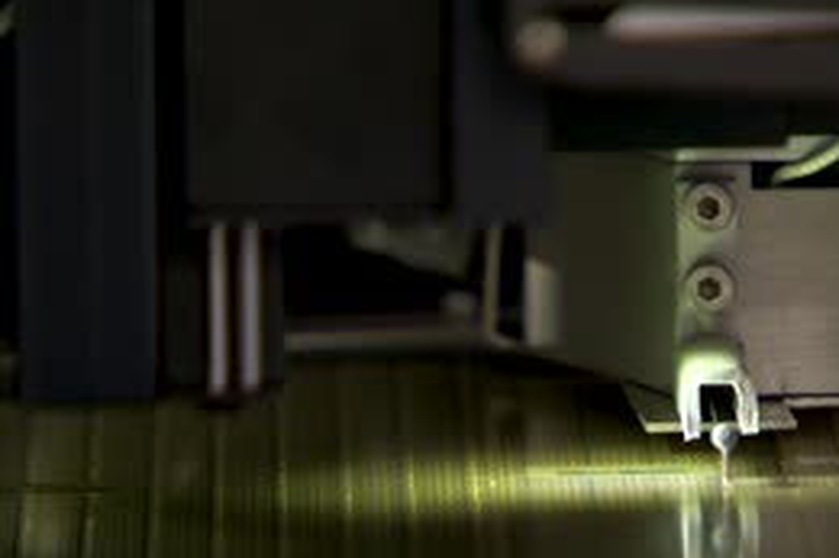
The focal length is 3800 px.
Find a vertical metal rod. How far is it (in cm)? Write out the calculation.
Pixel: (217, 314)
Opposite edges: (217, 224), (217, 395)
Span in the image = 395 - 224 = 171 px
Real span ≈ 1.8 cm
Distance = focal length · real span / span in the image = 3800 · 1.8 / 171 = 40.0 cm
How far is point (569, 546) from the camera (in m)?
0.42
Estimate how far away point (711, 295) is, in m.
0.47
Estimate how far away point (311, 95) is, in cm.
38.3
